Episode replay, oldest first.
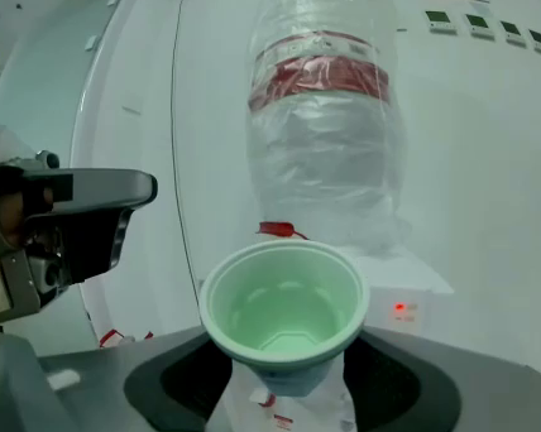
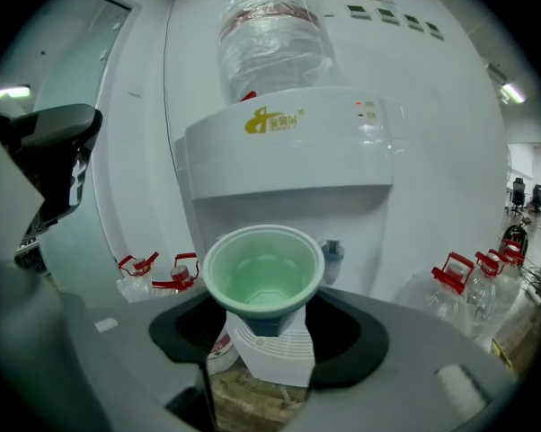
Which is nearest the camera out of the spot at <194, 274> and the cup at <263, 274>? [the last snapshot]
the cup at <263, 274>
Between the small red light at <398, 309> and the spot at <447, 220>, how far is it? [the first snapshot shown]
14 inches
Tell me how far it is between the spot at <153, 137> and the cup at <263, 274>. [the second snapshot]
34 inches
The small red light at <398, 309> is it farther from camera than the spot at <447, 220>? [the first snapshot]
no
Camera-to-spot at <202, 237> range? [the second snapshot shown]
8 inches
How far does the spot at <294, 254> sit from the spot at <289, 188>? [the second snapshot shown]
3 inches
